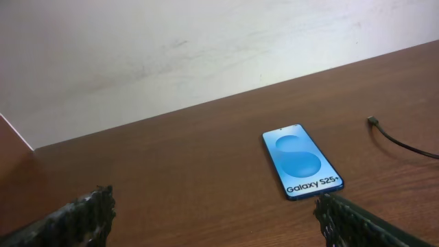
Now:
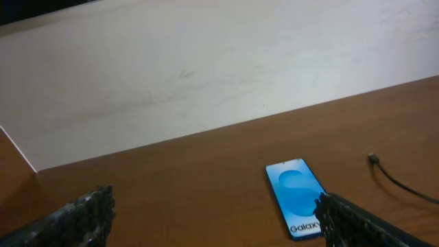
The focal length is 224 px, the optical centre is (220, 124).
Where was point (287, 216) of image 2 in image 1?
[283, 178]
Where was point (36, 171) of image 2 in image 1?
[33, 149]
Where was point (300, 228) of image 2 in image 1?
[296, 188]
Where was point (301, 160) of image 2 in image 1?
[298, 125]
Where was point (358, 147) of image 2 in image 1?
[357, 111]
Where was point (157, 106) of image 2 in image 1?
[151, 79]
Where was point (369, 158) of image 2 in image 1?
[368, 120]
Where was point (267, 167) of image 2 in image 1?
[264, 134]
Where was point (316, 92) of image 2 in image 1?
[315, 60]
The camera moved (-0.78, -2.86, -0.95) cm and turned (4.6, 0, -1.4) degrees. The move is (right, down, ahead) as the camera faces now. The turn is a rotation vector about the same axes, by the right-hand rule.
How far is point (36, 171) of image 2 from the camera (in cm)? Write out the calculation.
Same point in image 1: (33, 149)
Lens distortion: small
Corrected for the turn = (33, 149) rotated by (-4.6, 0, 1.4) degrees = (30, 163)
Shift in y = 163 − 171 = -8 px, too small to triangulate
Depth ≈ 67.5 cm
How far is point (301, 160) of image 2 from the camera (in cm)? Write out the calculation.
Same point in image 1: (298, 125)
Lens distortion: small
Corrected for the turn = (298, 125) rotated by (-4.6, 0, 1.4) degrees = (298, 145)
Shift in y = 145 − 160 = -15 px
Pixels from centre = 145 − 124 = 21 px
Depth = (focal length × move down − pixels from centre × move ahead) ÷ shift = (224 × (-2.86) − 21 × (-0.95)) ÷ (-15) = (-640.64 − (-19.95)) ÷ (-15) = -620.69 ÷ (-15) = 41.4 cm
